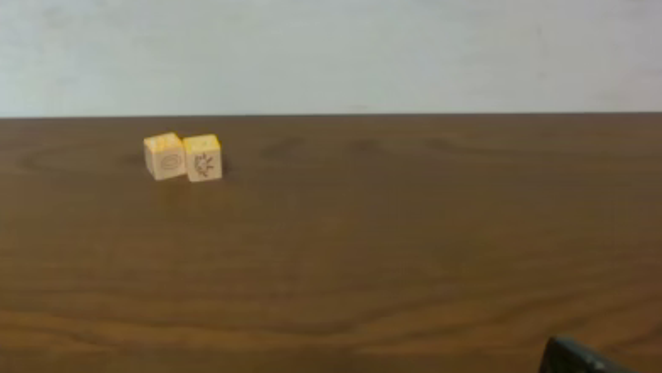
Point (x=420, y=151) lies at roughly 554 millimeters from the camera.
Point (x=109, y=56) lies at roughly 557 millimeters from the camera.
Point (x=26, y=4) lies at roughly 522 millimeters from the camera.
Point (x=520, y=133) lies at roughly 603 millimeters from the camera.
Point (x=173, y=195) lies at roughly 461 millimeters from the camera.
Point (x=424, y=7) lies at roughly 572 millimeters from the camera.
